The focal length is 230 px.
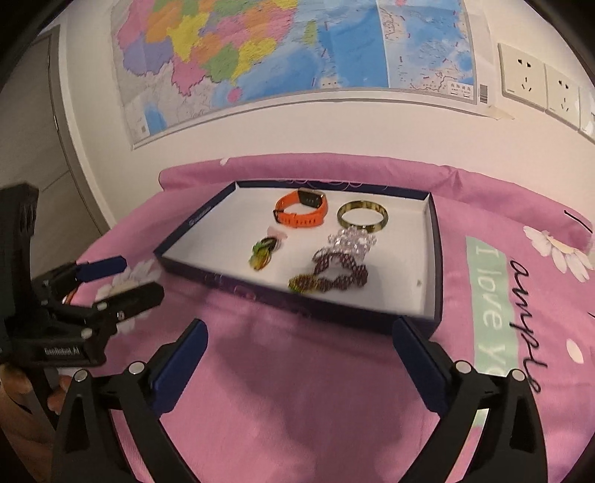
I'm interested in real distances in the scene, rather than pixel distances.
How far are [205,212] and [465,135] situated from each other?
1.317 ft

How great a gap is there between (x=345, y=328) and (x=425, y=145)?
291 mm

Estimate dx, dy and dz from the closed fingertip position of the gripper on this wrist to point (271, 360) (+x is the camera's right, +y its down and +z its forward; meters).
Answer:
(-0.021, 0.040, 0.026)

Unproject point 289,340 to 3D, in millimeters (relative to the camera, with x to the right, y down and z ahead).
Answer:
(-8, 64, 166)

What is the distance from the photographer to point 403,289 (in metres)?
0.183

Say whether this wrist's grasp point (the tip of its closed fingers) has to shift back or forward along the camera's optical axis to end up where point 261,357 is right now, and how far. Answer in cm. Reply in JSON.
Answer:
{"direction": "forward", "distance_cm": 2.9}

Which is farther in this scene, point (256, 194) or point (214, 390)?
point (256, 194)

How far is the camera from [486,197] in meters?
0.248

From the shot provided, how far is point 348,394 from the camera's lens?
128 mm

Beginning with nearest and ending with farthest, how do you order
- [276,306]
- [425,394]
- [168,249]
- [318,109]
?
[425,394], [276,306], [168,249], [318,109]

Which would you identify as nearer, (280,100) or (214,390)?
(214,390)

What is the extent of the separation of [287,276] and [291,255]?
2.9 centimetres

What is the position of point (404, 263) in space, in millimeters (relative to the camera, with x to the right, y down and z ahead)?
(101, 7, 203)

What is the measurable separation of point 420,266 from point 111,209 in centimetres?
153.8

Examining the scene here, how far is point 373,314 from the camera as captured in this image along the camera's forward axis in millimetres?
141

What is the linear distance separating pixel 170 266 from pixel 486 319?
323 millimetres

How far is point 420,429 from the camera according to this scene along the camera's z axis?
0.097 meters

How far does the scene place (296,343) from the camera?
163mm

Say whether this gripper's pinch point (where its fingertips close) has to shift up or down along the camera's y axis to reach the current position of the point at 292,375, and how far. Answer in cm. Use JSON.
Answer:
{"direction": "down", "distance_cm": 4.6}

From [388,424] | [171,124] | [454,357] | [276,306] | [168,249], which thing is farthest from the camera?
[171,124]

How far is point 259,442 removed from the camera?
4.29 inches

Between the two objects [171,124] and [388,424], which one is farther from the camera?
[171,124]

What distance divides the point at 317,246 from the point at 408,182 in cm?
18.7

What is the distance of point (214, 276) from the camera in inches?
7.72

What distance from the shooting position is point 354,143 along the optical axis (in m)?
0.326

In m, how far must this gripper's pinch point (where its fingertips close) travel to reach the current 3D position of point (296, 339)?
0.045

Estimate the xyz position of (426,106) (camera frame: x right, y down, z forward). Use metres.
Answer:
(0.182, -0.215, 0.235)
